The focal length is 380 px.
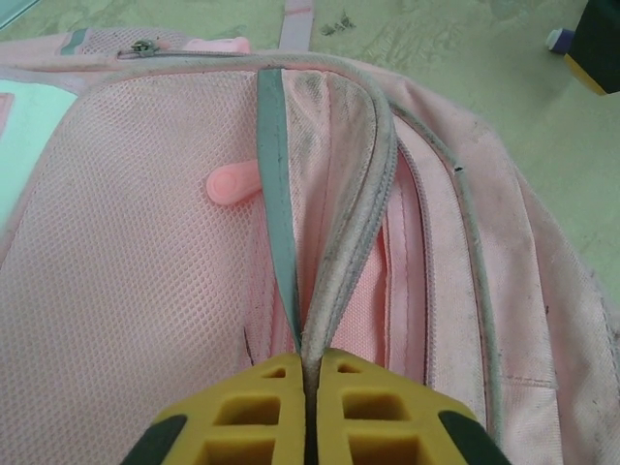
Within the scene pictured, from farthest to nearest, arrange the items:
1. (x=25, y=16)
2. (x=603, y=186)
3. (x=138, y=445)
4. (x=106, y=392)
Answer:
(x=25, y=16), (x=603, y=186), (x=106, y=392), (x=138, y=445)

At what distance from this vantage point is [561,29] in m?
0.294

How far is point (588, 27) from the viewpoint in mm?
202

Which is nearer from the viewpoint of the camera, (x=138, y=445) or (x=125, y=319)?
(x=138, y=445)

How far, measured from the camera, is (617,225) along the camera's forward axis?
239 millimetres

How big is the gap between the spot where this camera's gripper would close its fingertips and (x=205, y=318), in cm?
5.3

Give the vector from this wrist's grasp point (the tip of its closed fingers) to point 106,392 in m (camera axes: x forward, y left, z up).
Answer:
(0.031, 0.068, -0.018)

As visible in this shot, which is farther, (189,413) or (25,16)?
(25,16)

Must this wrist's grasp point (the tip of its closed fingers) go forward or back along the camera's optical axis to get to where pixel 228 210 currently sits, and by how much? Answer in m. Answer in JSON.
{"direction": "forward", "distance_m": 0.053}

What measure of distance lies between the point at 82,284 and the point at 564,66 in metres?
0.354

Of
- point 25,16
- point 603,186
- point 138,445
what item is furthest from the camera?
point 25,16

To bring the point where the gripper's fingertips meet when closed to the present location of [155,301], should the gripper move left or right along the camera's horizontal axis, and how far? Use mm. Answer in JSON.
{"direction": "left", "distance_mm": 55}

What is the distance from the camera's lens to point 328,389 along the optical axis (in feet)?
0.234

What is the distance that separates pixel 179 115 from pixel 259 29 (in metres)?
0.208

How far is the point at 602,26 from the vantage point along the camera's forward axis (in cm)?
19.7

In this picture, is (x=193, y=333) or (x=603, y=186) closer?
(x=193, y=333)

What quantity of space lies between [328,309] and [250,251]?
0.185 feet

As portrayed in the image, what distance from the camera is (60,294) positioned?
135 millimetres

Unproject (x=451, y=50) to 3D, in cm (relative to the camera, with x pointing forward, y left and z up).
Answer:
(30.6, -11.8, 14.7)

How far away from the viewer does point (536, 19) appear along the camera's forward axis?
1.029 ft

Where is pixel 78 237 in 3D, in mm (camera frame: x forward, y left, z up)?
(142, 86, -2)

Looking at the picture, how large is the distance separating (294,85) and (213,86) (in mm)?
38

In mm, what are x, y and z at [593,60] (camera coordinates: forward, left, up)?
(205, -156, 93)

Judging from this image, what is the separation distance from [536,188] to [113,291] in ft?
0.844

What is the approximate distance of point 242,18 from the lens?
0.336 meters

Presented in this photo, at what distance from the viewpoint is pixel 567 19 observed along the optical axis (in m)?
0.312

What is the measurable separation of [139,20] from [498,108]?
0.318 metres
